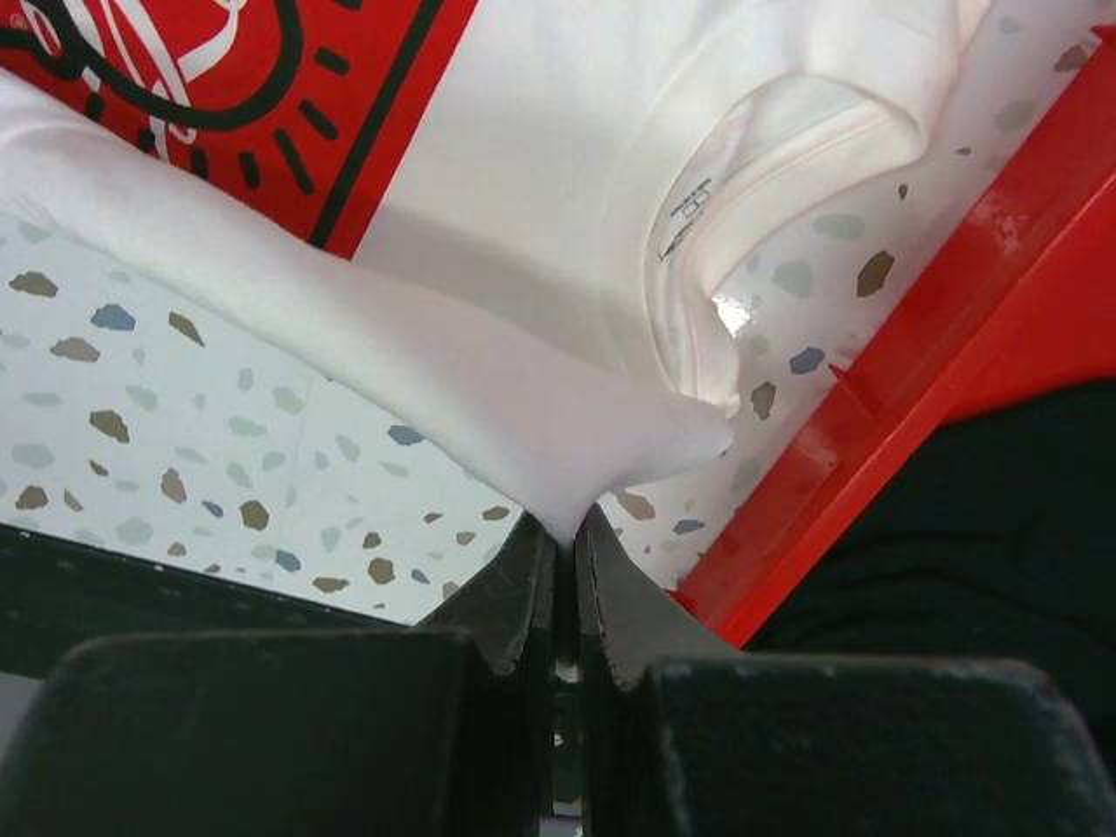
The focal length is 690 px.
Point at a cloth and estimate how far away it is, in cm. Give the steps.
Pixel: (605, 152)
Opposite edges: (462, 38), (825, 197)
Size in the image = √((825 − 462)² + (197 − 38)²) = 396 px
True size ≈ 15.0 cm
Depth = focal length × true size / size in the image = 690 × 15.0 / 396 = 26.1 cm
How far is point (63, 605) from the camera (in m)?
0.375
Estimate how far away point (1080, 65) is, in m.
0.248
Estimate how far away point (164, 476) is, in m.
0.337
